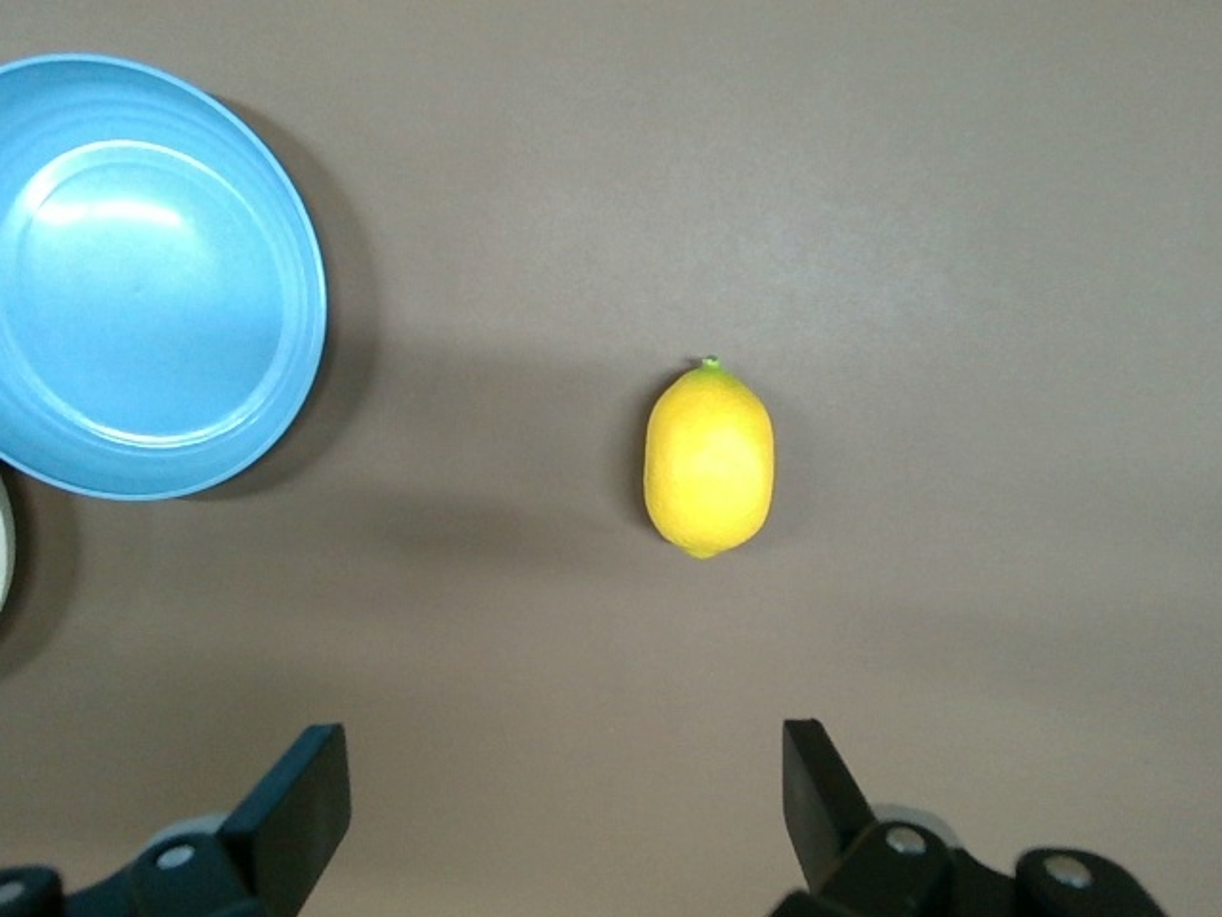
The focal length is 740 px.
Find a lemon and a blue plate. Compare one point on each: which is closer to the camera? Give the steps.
Lemon: pixel (711, 428), depth ≈ 31.6 cm
Blue plate: pixel (163, 287), depth ≈ 35.2 cm
Compare the depths: 31.6 < 35.2
Closer: lemon
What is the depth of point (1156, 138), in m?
0.35
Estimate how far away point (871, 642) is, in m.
0.40
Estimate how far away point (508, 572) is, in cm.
38.7
